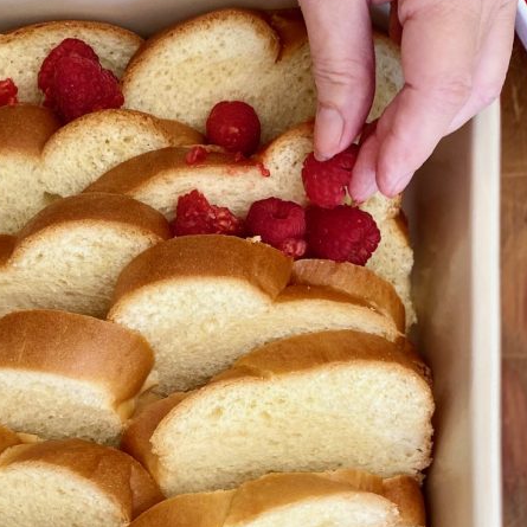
Measured from the camera, the fresh raspberry located at (341, 235) is 0.632 metres away.
In reality, the fresh raspberry located at (341, 235) is 0.020 metres wide.
